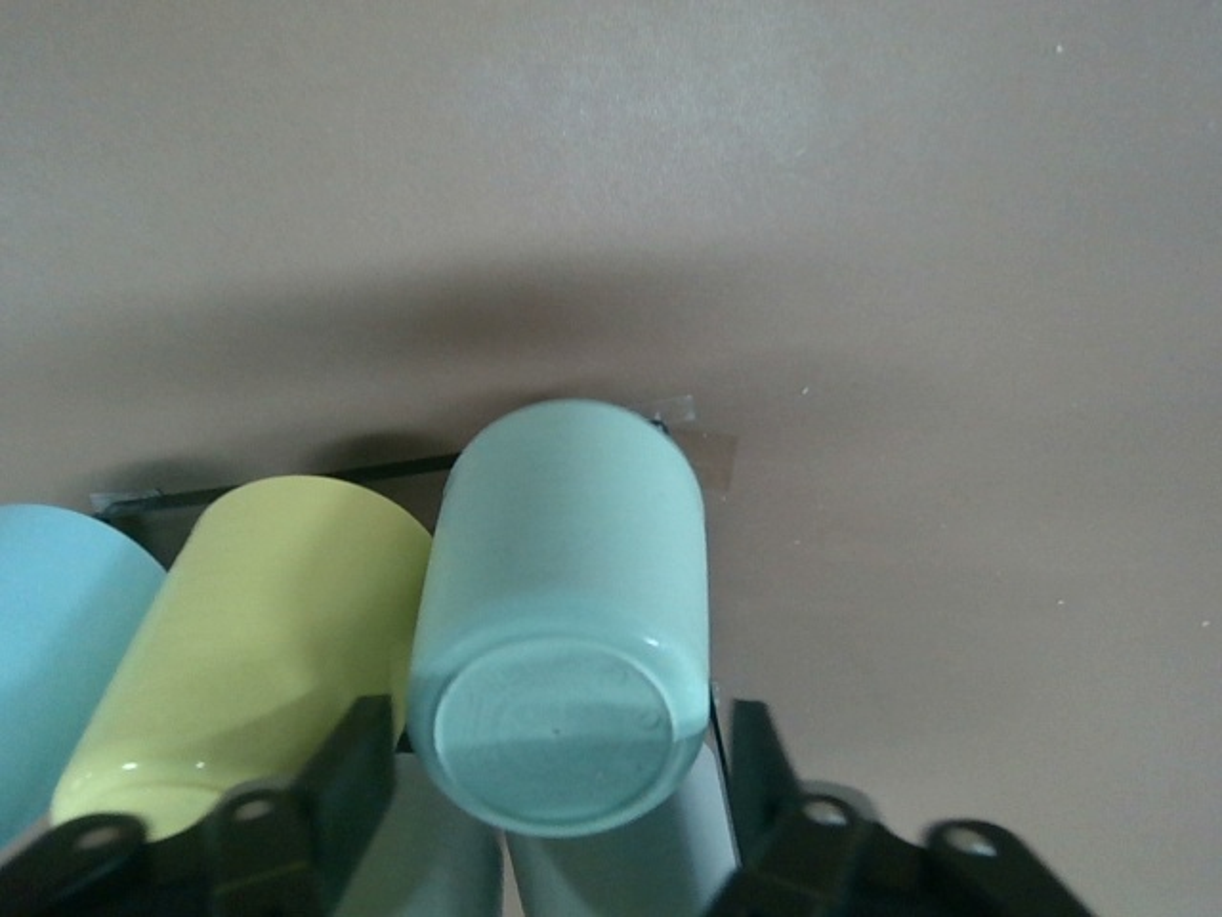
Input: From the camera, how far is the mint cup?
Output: 137 millimetres
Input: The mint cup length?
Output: 99 millimetres
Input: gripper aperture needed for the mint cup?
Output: 58 millimetres
